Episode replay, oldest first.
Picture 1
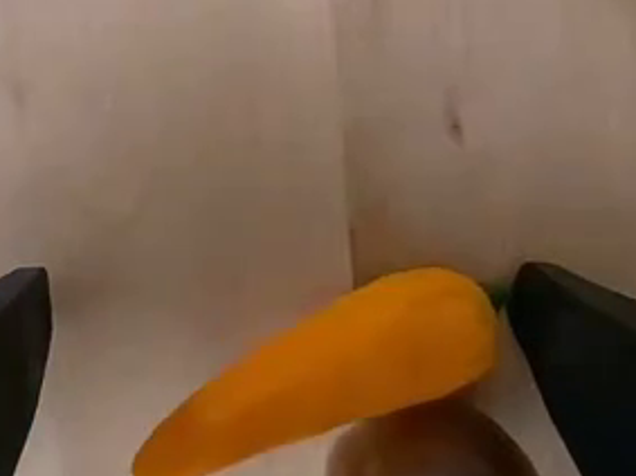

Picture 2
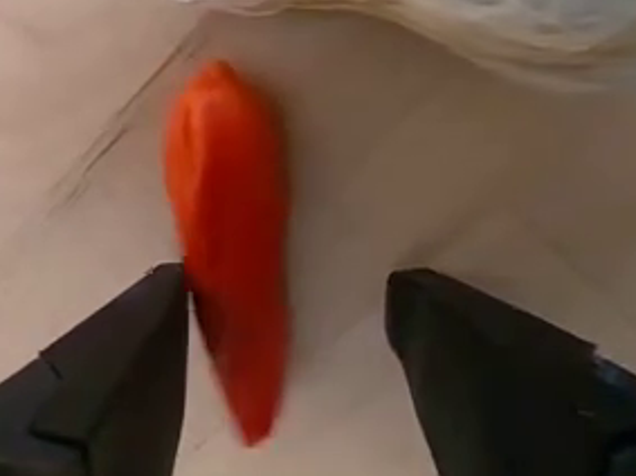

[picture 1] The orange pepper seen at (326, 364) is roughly 1.3 centimeters across.
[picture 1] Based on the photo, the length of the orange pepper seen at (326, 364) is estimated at 4.6 centimeters.
